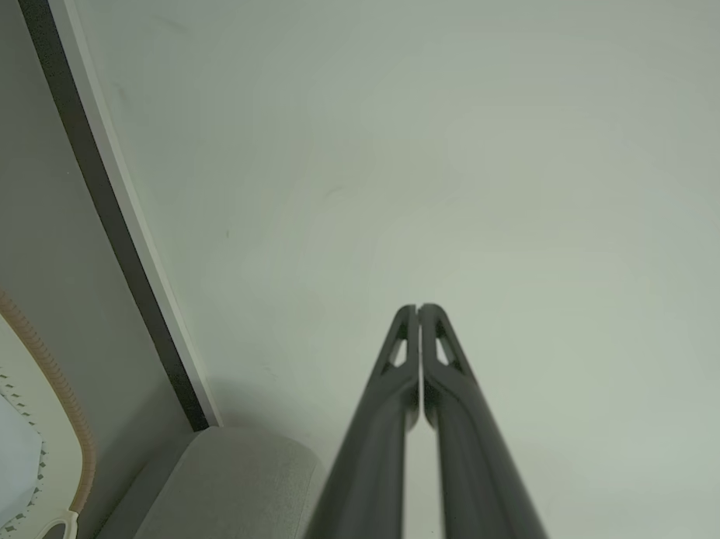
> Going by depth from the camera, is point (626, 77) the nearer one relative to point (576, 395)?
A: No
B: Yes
B
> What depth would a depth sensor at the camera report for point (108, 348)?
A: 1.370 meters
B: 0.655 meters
B
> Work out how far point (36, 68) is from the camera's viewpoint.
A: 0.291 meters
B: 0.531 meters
B
